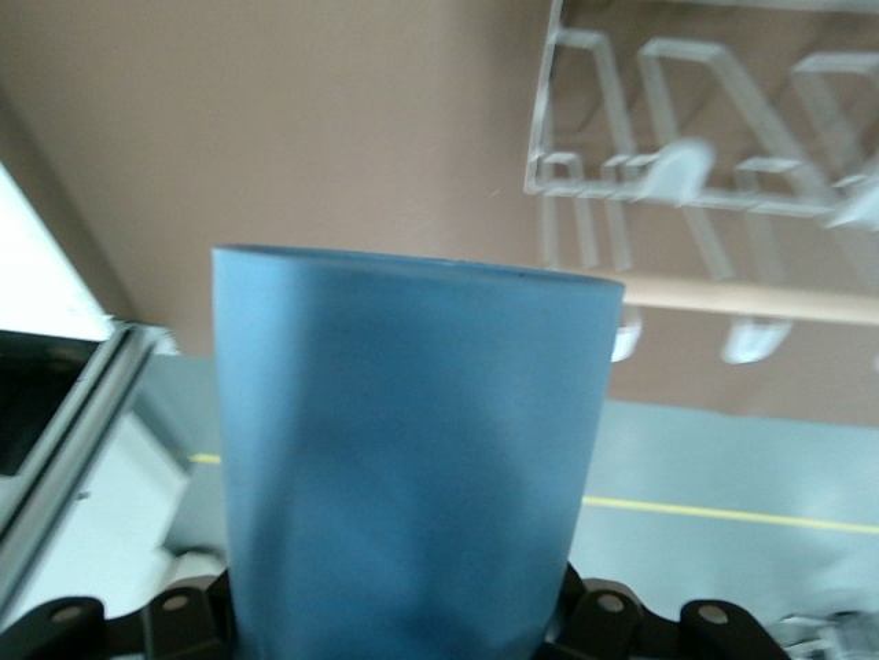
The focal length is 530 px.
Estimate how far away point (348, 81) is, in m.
0.34
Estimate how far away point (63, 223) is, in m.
0.47
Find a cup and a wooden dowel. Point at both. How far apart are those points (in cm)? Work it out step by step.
Cup: pixel (411, 453), depth ≈ 8.6 cm
Wooden dowel: pixel (750, 294), depth ≈ 22.1 cm
Gap across the image ≈ 13.8 cm
Depth gap = 22.1 − 8.6 = 13.5 cm
Distance = √(gap across the image² + depth gap²) = √(13.8² + 13.5²) = 19.3 cm
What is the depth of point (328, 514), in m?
0.09
